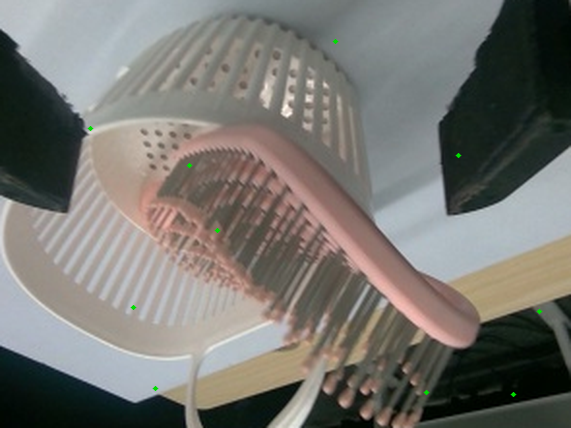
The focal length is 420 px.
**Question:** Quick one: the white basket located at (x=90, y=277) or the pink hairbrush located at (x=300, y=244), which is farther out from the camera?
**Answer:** The white basket.

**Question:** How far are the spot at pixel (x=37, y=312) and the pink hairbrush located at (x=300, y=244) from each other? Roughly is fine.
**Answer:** 16 in.

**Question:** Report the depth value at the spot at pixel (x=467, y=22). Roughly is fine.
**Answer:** 7 in.

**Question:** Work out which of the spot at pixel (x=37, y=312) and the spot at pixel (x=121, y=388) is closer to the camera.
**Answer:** The spot at pixel (x=37, y=312).

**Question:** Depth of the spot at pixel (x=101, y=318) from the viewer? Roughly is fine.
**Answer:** 9 in.

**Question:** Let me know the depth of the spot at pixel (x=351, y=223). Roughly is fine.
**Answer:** 3 in.

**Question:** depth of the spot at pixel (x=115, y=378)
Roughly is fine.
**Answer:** 20 in.

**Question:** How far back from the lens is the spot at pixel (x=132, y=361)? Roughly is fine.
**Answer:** 18 in.

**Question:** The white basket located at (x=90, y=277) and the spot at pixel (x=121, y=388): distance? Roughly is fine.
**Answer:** 14 in.

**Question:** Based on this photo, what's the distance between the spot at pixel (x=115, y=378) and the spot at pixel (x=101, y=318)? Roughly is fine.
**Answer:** 13 in.

